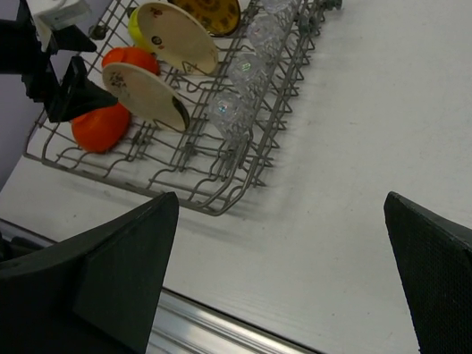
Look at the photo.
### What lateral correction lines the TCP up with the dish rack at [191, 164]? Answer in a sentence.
To be in line with the dish rack, the fingertips should slide 138 mm to the left.

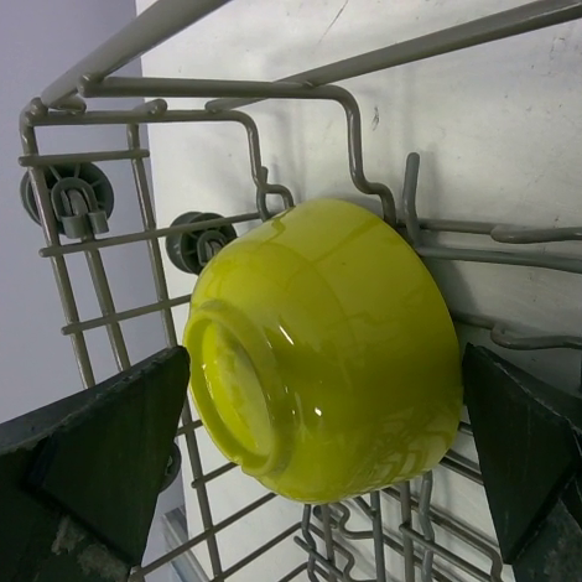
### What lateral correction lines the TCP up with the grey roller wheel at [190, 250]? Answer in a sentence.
To be in line with the grey roller wheel at [190, 250], the fingertips should slide 60 mm to the left.

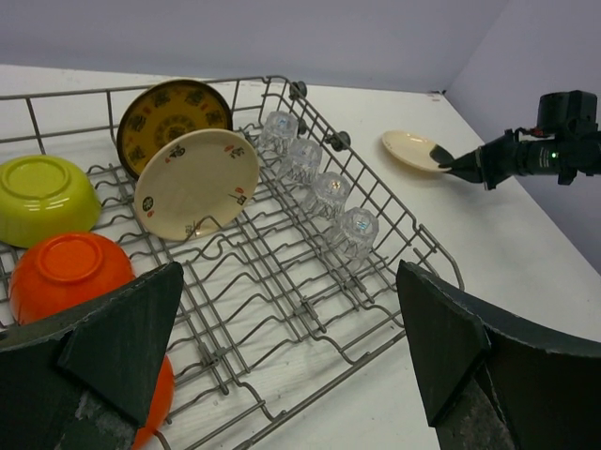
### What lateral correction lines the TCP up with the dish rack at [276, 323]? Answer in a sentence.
To be in line with the dish rack, the fingertips should slide 26 mm to the left.

